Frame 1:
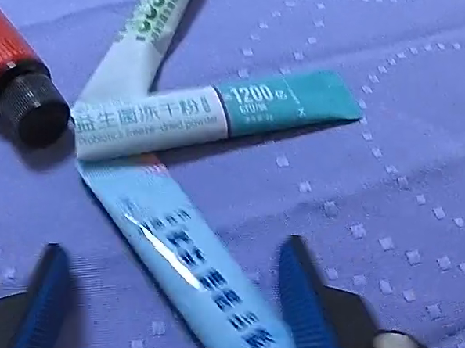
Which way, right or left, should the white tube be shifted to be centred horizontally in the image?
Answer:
right
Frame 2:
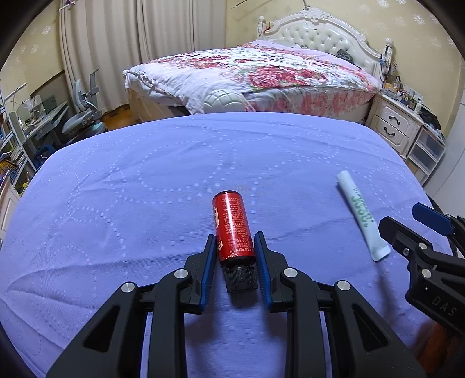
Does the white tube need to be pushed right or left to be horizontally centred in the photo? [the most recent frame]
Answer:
left
